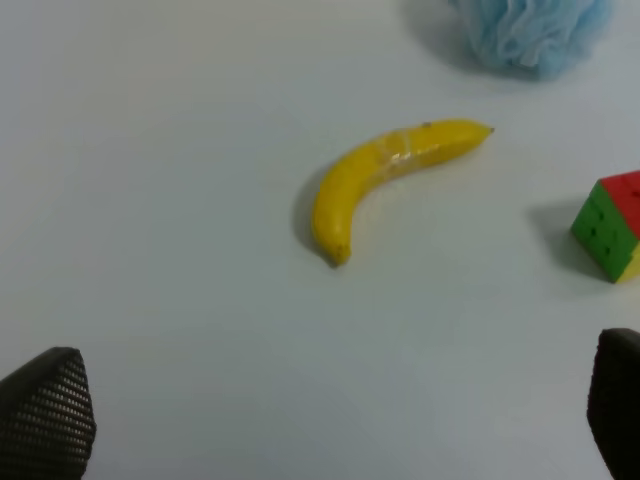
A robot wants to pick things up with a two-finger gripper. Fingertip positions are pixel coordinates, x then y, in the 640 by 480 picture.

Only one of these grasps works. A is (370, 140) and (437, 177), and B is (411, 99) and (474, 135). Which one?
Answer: A

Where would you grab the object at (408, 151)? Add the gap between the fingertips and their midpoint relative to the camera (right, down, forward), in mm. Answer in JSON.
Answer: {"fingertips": [[332, 145], [420, 194]], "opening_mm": 87, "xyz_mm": [43, -59, 502]}

